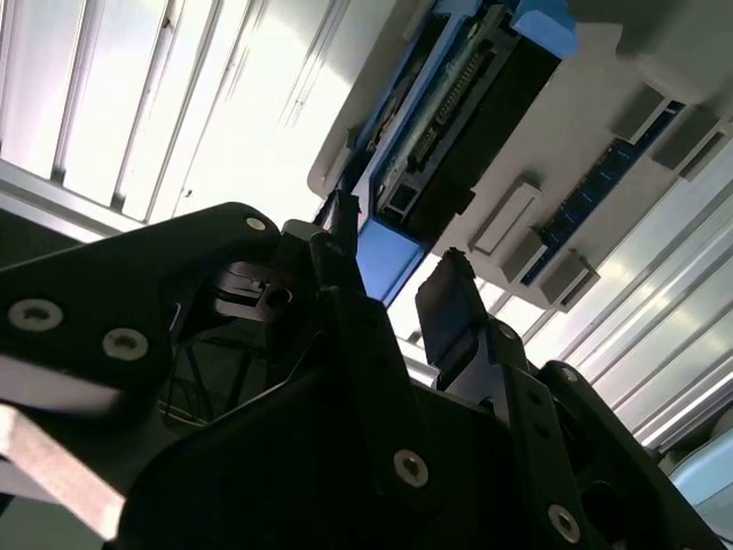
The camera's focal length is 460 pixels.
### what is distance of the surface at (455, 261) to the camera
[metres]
0.148m.

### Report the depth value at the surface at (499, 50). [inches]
4.8in.

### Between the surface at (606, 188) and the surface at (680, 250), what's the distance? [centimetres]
10.8cm.

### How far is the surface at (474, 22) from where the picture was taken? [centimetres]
13.9cm.

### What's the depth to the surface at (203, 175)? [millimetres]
303mm.

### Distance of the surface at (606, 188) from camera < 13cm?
No.

